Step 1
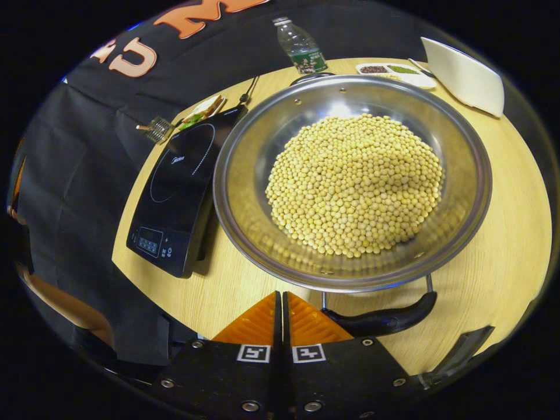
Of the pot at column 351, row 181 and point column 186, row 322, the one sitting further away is point column 186, row 322.
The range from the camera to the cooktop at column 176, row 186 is 11 inches.
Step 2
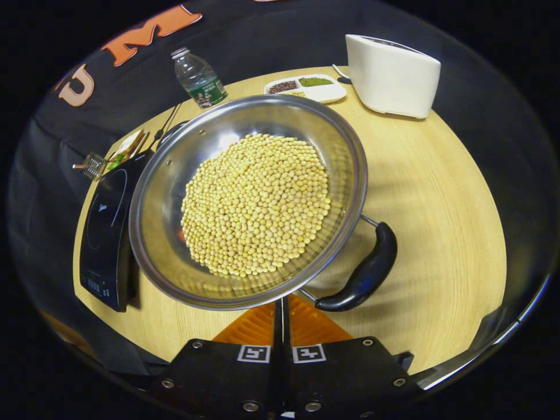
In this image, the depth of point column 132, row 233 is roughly 6 inches.
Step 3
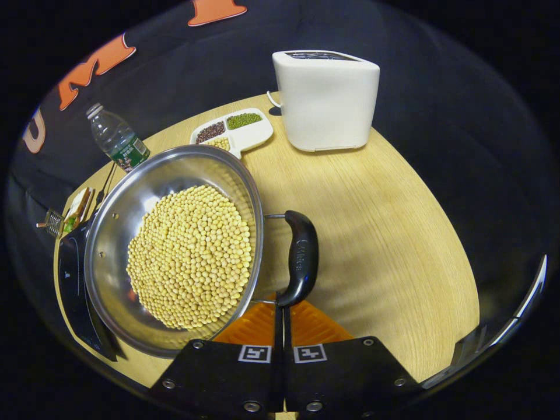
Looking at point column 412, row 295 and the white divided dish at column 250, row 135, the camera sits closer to point column 412, row 295.
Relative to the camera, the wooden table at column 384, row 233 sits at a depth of 7 inches.
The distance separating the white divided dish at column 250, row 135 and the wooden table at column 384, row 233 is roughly 11 inches.
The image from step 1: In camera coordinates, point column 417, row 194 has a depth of 6 inches.
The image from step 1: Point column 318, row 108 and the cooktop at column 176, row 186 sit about 10 inches from each other.
